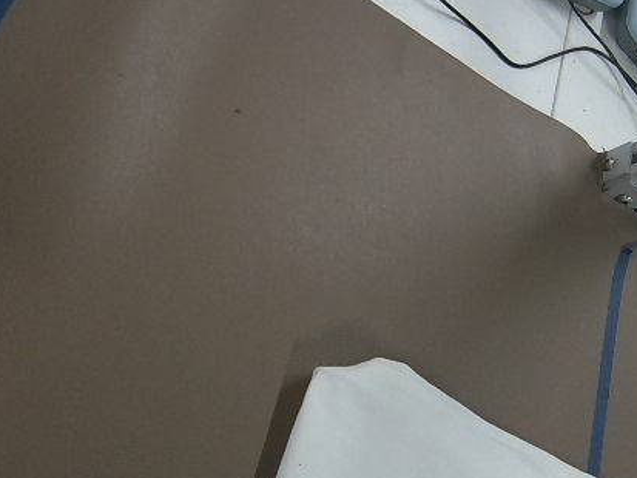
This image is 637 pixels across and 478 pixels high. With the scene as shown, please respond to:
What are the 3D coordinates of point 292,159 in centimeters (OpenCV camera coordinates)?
(-1.4, -4.2, 37.8)

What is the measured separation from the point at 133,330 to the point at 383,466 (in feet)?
0.462

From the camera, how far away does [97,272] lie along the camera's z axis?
12.33 inches

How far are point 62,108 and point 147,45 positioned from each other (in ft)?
0.186

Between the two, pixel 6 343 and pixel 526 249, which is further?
pixel 526 249

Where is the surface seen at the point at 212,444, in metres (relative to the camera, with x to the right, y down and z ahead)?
(-0.047, 0.091, 0.317)

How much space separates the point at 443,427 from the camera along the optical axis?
1.243 ft

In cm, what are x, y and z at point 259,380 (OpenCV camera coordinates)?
(-2.8, 6.6, 33.6)

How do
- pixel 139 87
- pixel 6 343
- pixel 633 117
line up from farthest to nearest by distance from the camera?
pixel 633 117 → pixel 139 87 → pixel 6 343

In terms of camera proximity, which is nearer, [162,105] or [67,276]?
[67,276]

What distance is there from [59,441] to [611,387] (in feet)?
1.078

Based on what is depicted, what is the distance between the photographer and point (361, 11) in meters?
0.430

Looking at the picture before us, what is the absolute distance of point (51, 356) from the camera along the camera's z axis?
0.295 metres

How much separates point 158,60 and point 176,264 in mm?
104

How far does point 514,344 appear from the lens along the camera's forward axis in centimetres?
41.8

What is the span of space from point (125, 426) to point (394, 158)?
8.21 inches

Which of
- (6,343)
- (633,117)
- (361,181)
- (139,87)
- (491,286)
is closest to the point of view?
(6,343)

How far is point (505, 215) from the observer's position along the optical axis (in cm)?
44.2

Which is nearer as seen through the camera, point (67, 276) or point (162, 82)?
point (67, 276)

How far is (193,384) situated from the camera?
0.320 m

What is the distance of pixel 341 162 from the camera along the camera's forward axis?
0.393m

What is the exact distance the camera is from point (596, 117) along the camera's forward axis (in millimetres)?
678

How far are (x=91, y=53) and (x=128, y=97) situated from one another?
0.027m
